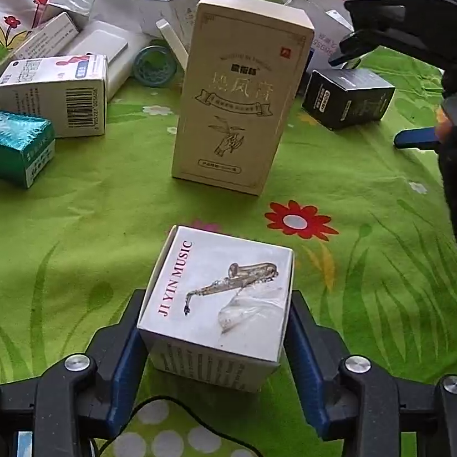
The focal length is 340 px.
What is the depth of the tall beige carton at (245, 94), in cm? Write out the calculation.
Physical size ≈ 5.1 cm
Endpoints: (184, 81), (292, 105)
Size in pixels = √((292 - 184)² + (105 - 81)²) = 111 px
Depth = focal length · physical size / size in pixels = 340 · 5.1 / 111 = 15.6 cm
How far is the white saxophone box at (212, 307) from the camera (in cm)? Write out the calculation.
Physical size ≈ 3.7 cm
Endpoints: (146, 293), (286, 324)
Size in pixels = √((286 - 146)² + (324 - 293)²) = 143 px
Depth = focal length · physical size / size in pixels = 340 · 3.7 / 143 = 8.8 cm
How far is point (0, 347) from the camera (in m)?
0.11
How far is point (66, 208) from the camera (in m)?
0.16
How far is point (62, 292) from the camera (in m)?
0.13
